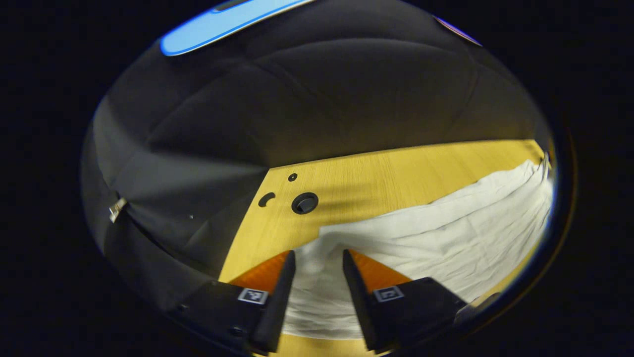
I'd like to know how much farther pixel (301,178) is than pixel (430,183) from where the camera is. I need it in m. About 0.121 meters
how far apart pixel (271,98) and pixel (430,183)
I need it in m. About 0.297 meters
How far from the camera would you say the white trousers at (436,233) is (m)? About 0.160 meters
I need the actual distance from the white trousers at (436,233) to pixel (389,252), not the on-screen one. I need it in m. About 0.074 meters
